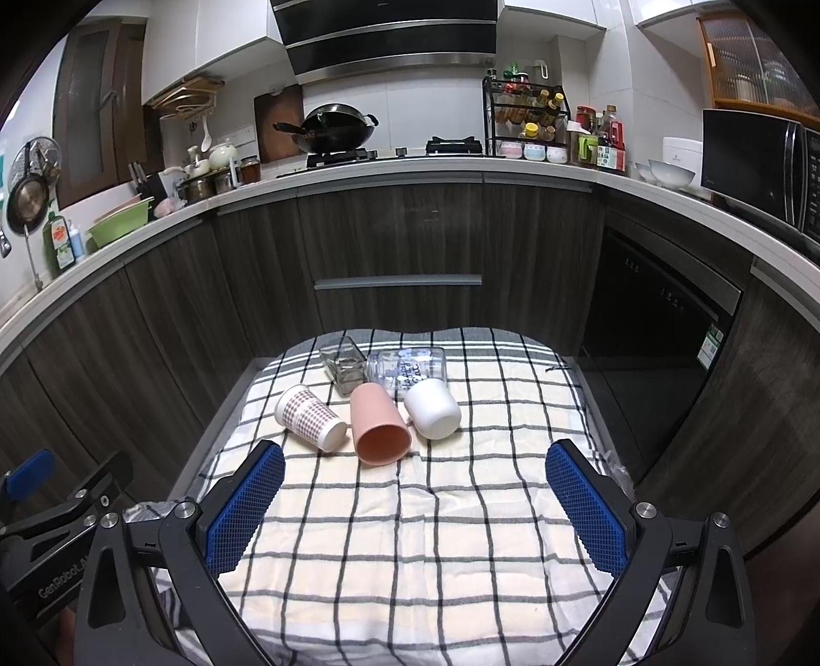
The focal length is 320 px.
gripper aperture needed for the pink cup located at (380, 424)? 0.065 metres.
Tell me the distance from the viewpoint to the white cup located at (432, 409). 0.405 metres.
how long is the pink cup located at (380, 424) 0.118 metres.
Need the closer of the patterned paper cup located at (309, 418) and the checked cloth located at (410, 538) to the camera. The checked cloth.
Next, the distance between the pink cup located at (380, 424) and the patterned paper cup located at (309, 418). 0.107 metres.
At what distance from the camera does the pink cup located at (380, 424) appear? 0.366 metres.
